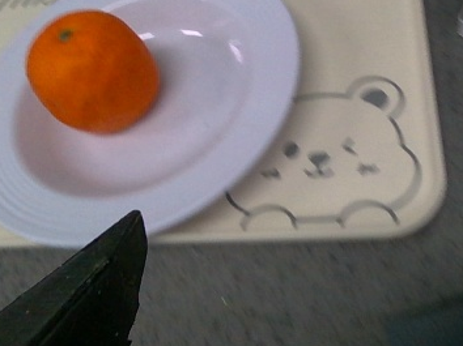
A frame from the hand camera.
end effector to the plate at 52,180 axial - 17 cm.
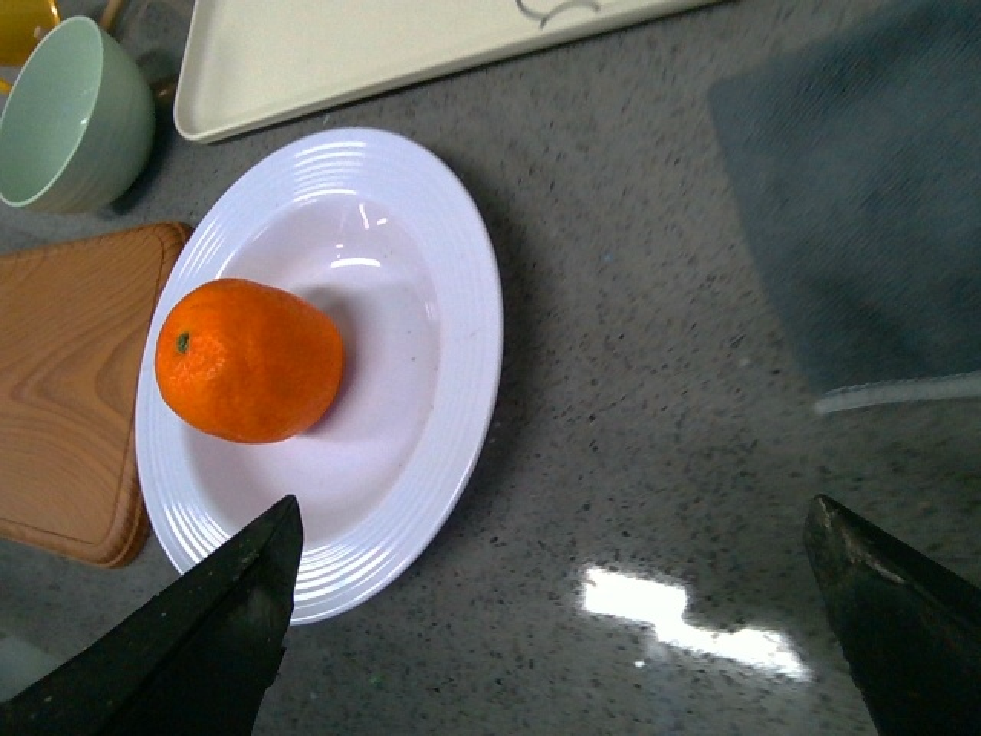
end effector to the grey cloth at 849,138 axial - 13 cm.
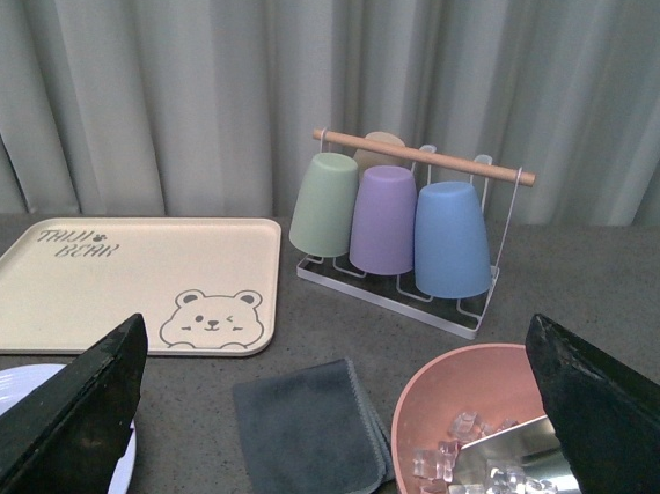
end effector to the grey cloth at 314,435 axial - 17 cm.
